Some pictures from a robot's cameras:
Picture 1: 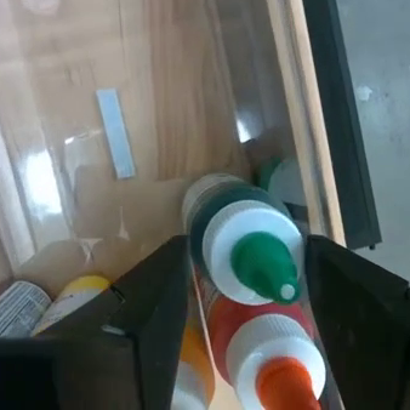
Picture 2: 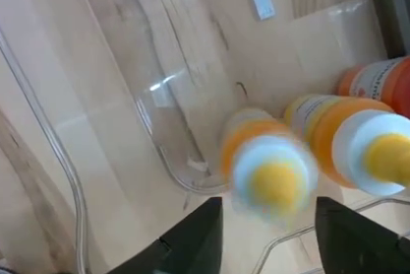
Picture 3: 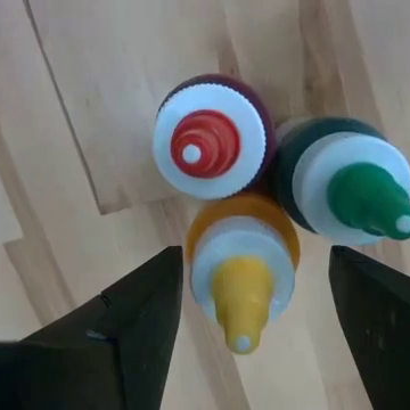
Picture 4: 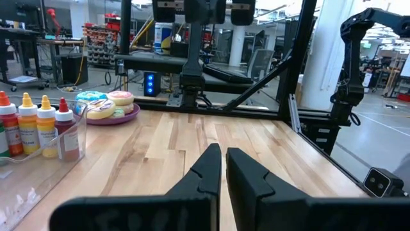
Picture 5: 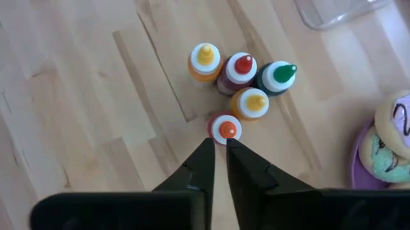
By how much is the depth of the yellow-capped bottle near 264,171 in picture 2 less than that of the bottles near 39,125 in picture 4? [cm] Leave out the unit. 28.4
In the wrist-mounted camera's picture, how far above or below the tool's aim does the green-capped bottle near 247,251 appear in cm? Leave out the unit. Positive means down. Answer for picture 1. -0.6
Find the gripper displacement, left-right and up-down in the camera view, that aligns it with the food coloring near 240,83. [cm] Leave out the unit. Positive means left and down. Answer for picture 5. -2.4, -1.4
